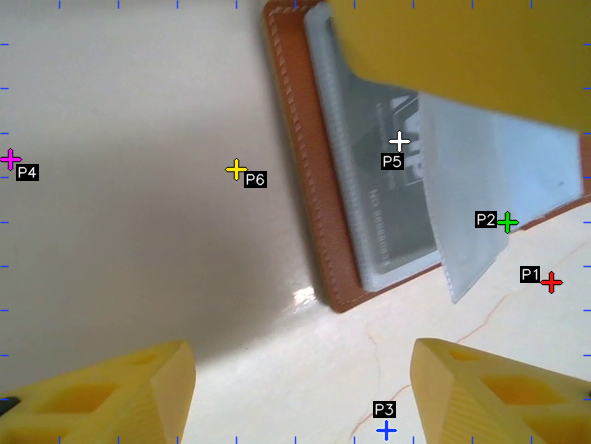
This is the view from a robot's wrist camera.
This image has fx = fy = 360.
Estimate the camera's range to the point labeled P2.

158 mm

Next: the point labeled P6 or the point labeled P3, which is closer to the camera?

The point labeled P6

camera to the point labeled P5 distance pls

129 mm

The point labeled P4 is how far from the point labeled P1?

233 mm

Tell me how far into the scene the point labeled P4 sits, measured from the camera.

94 mm

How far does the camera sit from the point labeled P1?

187 mm

